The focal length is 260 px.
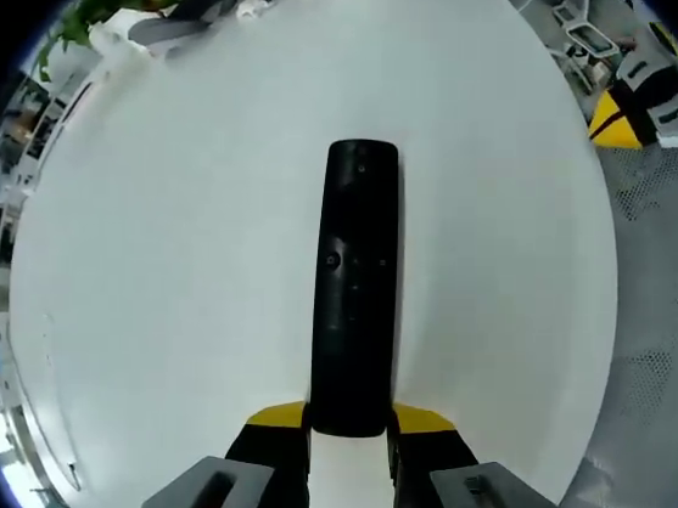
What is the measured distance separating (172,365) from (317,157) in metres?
0.166

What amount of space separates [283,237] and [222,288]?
48 mm

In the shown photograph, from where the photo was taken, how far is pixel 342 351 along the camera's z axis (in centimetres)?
10.6

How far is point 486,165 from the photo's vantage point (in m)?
0.137

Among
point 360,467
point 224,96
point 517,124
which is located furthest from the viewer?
point 224,96

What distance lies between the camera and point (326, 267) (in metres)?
0.114

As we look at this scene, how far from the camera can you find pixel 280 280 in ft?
0.451

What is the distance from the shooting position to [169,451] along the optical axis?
0.406ft

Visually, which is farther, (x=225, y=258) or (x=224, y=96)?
(x=224, y=96)

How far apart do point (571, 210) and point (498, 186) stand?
6.6 cm

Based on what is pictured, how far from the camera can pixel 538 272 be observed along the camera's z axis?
0.121m

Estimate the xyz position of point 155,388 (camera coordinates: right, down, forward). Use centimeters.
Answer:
(-13.8, 9.4, 13.4)

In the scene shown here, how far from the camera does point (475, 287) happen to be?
125 millimetres

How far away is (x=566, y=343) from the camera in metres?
0.109

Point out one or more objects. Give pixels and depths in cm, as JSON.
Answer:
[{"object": "white table", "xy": [171, 267], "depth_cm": 14.8}, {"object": "long black plastic remote control", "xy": [356, 289], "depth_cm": 11.1}]

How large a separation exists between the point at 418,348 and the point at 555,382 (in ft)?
0.342

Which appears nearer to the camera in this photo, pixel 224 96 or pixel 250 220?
pixel 250 220

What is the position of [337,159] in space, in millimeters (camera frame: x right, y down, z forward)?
(-1, -47, 121)
